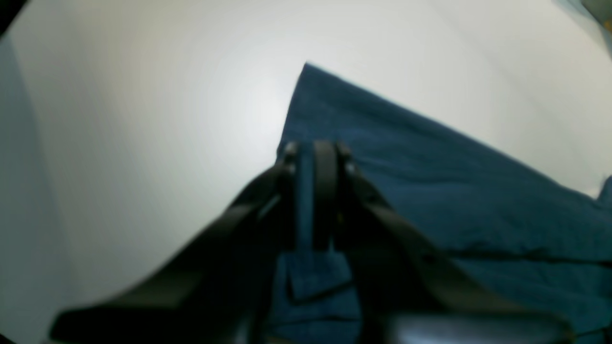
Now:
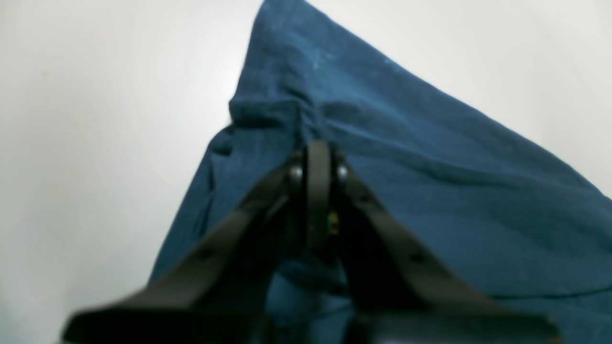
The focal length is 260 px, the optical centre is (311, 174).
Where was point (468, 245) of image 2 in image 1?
[438, 187]
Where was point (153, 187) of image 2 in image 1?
[241, 124]
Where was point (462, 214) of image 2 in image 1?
[434, 167]
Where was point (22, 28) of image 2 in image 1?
[175, 29]
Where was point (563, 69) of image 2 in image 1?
[513, 87]
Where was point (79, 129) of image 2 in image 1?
[202, 86]
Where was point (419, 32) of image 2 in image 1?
[407, 54]
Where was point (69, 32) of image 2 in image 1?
[199, 35]
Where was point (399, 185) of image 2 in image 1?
[391, 142]
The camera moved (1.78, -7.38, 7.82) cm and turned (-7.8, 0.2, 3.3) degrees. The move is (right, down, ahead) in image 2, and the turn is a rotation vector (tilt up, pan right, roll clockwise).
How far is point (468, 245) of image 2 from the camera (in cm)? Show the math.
Same point in image 1: (438, 187)
Lens distortion: small
With the camera's turn undone = (438, 187) rotated by (7.8, -0.2, -3.3) degrees = (437, 144)
Shift in y = 144 - 245 = -101 px
Pixels from centre = 144 - 174 = -30 px
Depth = (focal length * move down - pixels from centre * move ahead) / shift = (260 * (-7.38) - (-30) * 7.82) / (-101) = (-1918.8 - (-234.6)) / (-101) = -1684.2 / (-101) = 16.7 cm
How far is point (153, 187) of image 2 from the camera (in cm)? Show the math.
Same point in image 1: (241, 124)
Lens distortion: small
With the camera's turn undone = (241, 124) rotated by (7.8, -0.2, -3.3) degrees = (234, 90)
Shift in y = 90 - 187 = -97 px
Pixels from centre = 90 - 174 = -84 px
Depth = (focal length * move down - pixels from centre * move ahead) / shift = (260 * (-7.38) - (-84) * 7.82) / (-97) = (-1918.8 - (-656.88)) / (-97) = -1261.92 / (-97) = 13.0 cm
